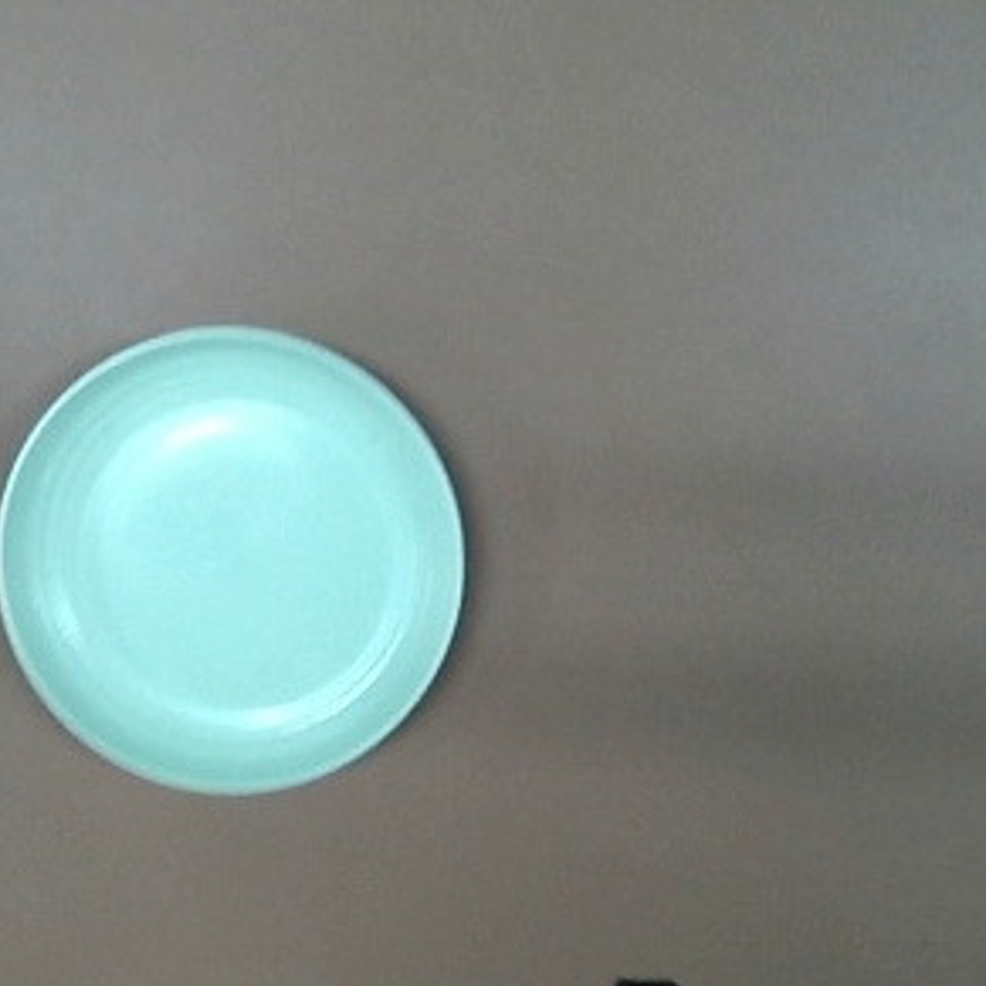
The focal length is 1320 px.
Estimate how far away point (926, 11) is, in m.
0.528
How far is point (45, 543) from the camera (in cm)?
57.4
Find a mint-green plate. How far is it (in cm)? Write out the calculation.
Location: (225, 523)
Edge pixels: (228, 330), (228, 791)
Size in the image = 791 - 330 = 461 px
Real size ~ 19.9 cm
Distance from the camera = focal length * real size / size in the image = 1320 * 19.9 / 461 = 57.0 cm
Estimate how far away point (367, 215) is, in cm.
55.3
